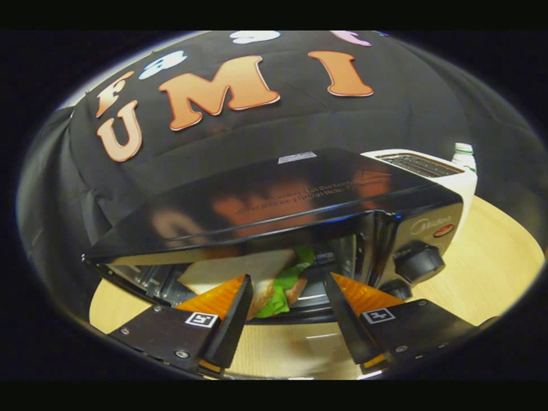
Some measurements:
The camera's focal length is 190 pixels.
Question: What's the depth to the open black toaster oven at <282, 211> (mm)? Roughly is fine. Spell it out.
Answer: one hundred sixteen millimetres

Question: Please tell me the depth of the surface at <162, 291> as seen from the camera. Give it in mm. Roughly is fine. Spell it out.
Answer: two hundred fifteen millimetres

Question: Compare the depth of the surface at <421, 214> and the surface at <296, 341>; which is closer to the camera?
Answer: the surface at <421, 214>

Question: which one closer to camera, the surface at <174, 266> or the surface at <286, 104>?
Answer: the surface at <174, 266>

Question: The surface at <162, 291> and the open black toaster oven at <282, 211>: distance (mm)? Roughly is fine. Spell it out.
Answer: two hundred forty-six millimetres

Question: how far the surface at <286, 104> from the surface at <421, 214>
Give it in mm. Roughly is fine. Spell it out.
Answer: four hundred fifty-two millimetres

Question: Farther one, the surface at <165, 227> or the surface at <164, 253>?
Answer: the surface at <165, 227>

